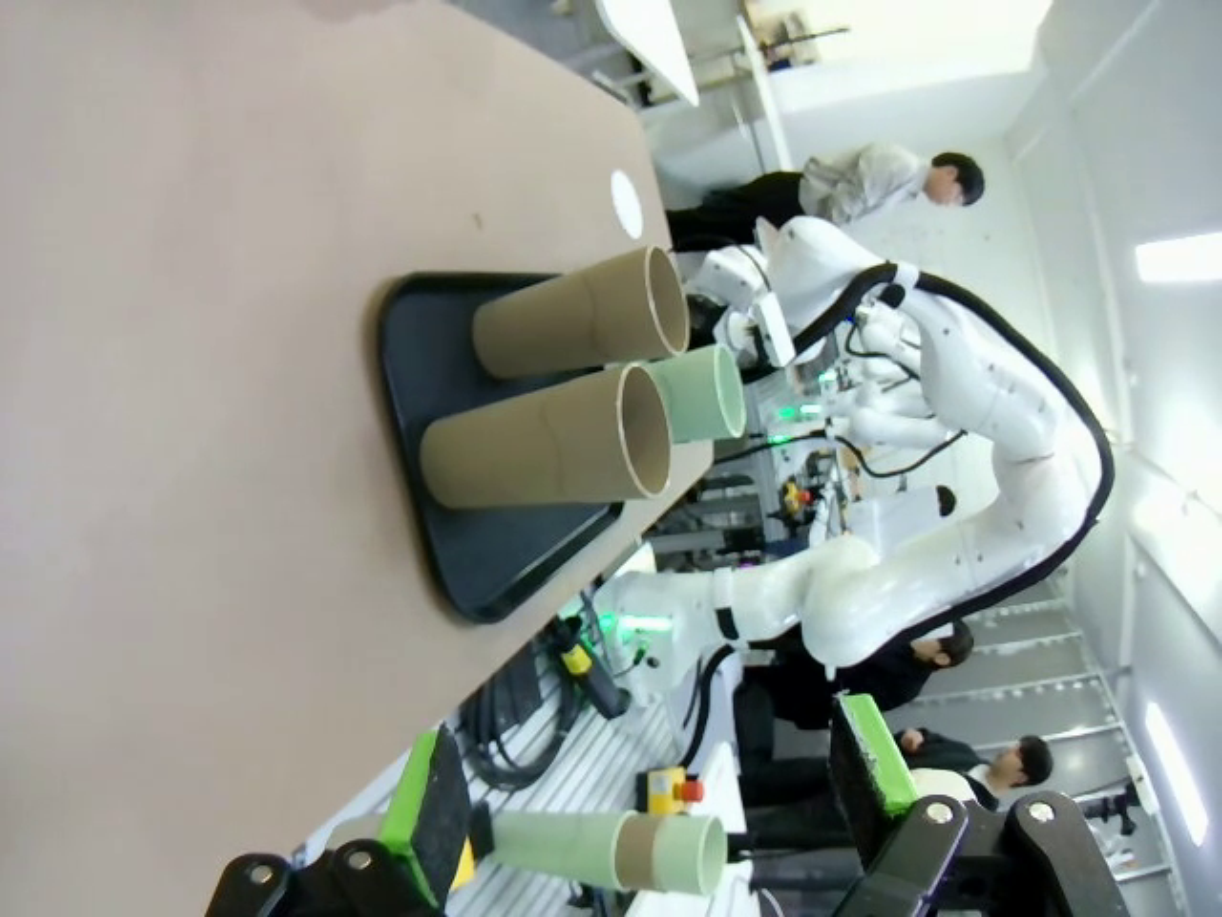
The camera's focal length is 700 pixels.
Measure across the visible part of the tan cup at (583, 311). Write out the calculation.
Actual size: about 16.9 cm
Opposite edges: (473, 327), (683, 298)
Size in pixels = sqrt((683 - 473)^2 + (327 - 298)^2) = 212 px
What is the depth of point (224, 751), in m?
0.294
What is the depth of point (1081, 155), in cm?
310.8
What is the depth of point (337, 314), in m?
0.414
